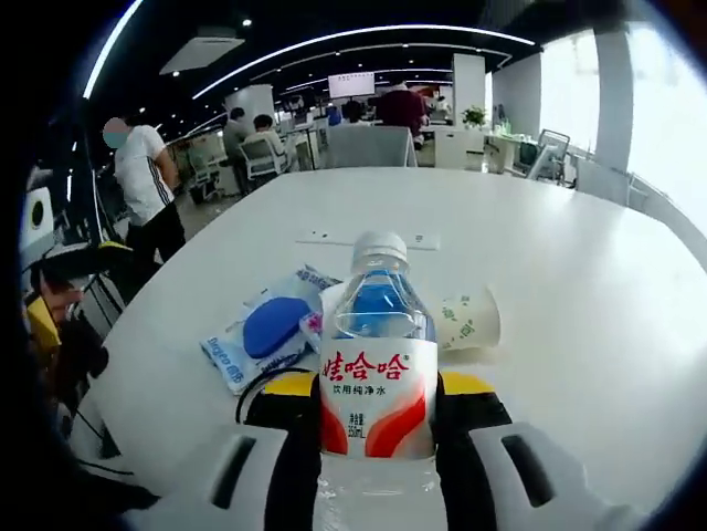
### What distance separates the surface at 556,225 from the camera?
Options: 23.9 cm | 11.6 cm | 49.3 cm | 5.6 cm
49.3 cm

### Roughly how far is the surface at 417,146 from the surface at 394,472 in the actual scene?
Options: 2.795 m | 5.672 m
2.795 m

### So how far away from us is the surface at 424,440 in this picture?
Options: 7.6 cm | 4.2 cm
7.6 cm

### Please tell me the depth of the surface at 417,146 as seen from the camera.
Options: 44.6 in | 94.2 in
94.2 in

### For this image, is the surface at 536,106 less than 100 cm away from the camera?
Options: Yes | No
No

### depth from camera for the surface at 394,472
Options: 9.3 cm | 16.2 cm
16.2 cm

